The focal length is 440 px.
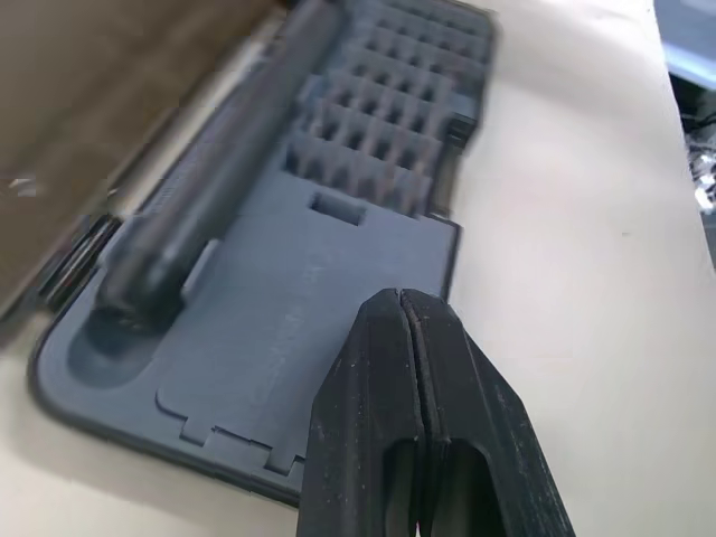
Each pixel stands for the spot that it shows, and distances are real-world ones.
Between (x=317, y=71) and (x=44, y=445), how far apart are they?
0.409 feet

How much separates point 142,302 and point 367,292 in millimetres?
49

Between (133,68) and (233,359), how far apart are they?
0.10 metres

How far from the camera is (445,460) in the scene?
5.6 cm

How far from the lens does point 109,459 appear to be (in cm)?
8.9

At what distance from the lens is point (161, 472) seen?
0.09 meters

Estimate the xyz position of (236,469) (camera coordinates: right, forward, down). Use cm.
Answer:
(-2.3, 8.3, 3.8)

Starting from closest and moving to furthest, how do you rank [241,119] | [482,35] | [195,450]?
1. [195,450]
2. [241,119]
3. [482,35]

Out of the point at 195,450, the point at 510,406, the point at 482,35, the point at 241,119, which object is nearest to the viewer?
the point at 510,406

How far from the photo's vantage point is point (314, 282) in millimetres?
103

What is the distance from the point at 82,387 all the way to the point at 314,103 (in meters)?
0.10

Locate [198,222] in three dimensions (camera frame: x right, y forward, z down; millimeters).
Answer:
(-36, 99, -11)

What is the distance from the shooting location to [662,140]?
203mm

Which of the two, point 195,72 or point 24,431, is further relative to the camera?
point 195,72

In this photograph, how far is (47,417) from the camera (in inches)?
3.57

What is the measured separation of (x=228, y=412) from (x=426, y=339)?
4.4cm

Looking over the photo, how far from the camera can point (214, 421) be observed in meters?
0.09

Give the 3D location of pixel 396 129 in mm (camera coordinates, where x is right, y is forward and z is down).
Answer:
(12, 137, -44)

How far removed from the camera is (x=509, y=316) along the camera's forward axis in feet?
0.42

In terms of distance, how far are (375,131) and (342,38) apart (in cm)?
4.7

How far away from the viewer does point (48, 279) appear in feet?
0.33

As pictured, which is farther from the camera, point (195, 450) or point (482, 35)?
point (482, 35)

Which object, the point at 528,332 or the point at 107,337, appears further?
the point at 528,332
